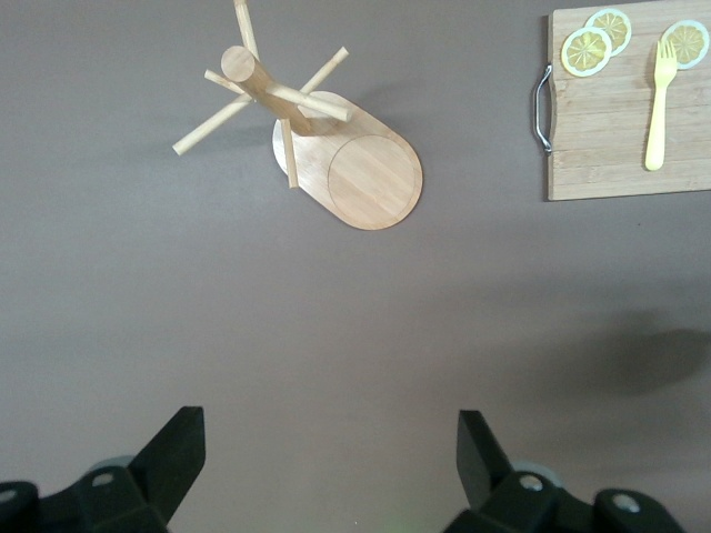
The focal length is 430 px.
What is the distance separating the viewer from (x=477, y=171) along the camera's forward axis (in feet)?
1.938

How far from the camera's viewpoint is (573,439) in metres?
0.650

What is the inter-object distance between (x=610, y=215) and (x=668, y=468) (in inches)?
15.84

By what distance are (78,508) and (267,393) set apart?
0.574 metres

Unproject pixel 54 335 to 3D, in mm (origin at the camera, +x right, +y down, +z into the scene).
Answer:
(-457, 97, 642)

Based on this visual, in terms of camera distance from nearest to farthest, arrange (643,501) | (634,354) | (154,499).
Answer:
(643,501) → (154,499) → (634,354)

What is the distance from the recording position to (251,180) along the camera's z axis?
0.600 metres

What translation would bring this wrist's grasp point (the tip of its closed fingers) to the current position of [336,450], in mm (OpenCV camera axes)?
(-25, 214, 499)

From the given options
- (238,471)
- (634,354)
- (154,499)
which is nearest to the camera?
(154,499)

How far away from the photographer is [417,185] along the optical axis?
58.6 centimetres

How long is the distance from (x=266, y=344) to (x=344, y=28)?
0.452 m

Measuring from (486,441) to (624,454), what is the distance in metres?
0.683

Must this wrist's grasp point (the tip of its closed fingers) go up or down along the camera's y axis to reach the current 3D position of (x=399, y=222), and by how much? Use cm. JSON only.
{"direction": "up", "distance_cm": 13.0}

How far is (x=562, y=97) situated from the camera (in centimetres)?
55.5

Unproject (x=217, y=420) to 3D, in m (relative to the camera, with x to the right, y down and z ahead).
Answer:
(-0.218, 0.229, 0.659)

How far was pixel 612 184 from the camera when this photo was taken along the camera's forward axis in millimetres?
573

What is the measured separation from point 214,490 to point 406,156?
23.23 inches

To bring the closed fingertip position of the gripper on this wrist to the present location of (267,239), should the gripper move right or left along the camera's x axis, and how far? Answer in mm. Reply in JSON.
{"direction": "left", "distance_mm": 120}

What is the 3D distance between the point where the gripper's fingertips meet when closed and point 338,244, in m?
0.459

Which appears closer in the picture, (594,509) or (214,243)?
(594,509)

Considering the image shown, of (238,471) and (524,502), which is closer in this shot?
(524,502)

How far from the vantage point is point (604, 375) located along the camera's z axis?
633mm

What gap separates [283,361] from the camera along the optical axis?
2.105 feet

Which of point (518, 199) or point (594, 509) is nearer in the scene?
point (594, 509)

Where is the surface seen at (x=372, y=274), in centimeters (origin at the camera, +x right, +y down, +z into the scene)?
(2.0, 0.5, 61.7)

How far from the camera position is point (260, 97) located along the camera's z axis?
35.0 cm

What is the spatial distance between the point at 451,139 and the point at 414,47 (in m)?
0.129
